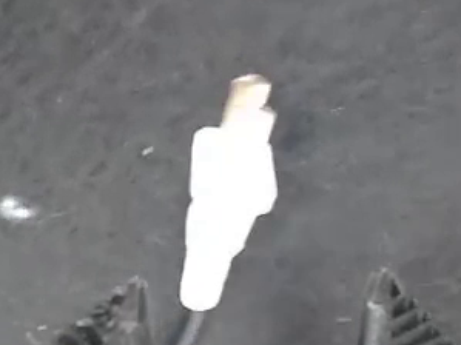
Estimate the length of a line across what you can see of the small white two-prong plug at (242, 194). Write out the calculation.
Real size ≈ 1.9 cm
Endpoints: (191, 190), (277, 197)
Apparent size = √((277 − 191)² + (197 − 190)²) = 86 px
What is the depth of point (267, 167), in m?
0.144
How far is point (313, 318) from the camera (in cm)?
16.6
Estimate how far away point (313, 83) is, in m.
0.141
